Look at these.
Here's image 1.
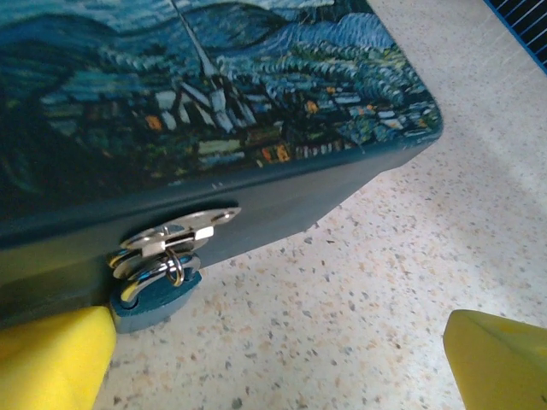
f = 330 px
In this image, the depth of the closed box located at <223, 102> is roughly 6.4 cm.
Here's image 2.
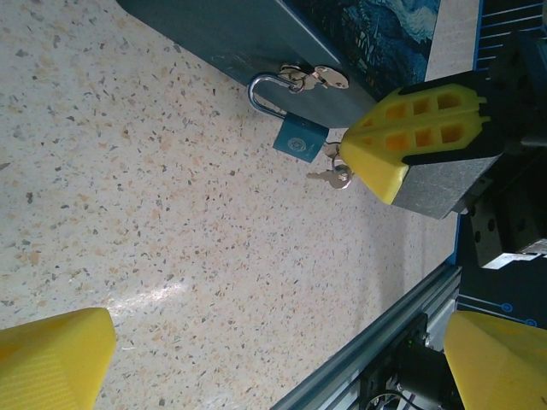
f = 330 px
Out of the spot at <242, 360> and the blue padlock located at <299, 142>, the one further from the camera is the spot at <242, 360>.
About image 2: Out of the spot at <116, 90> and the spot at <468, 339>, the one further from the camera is the spot at <116, 90>.
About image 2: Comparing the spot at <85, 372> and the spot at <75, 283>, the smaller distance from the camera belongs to the spot at <85, 372>.
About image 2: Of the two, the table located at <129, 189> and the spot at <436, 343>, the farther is the spot at <436, 343>.
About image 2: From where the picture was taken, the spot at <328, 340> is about 31.7 cm away.
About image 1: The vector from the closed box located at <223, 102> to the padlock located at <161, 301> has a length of 5.9 cm.
